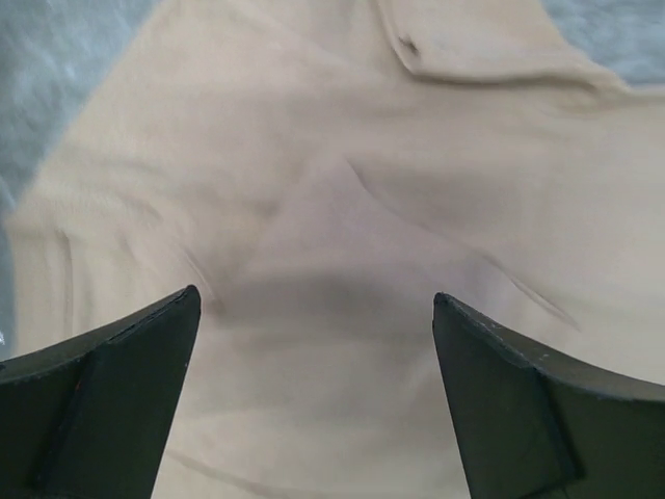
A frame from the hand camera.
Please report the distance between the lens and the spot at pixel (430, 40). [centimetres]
19.7 cm.
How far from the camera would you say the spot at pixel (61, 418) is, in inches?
2.9 in.
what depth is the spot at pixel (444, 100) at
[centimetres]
20.1 cm.
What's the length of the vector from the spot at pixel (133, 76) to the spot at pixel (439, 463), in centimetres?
24.5 cm.
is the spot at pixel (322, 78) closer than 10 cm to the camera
No.
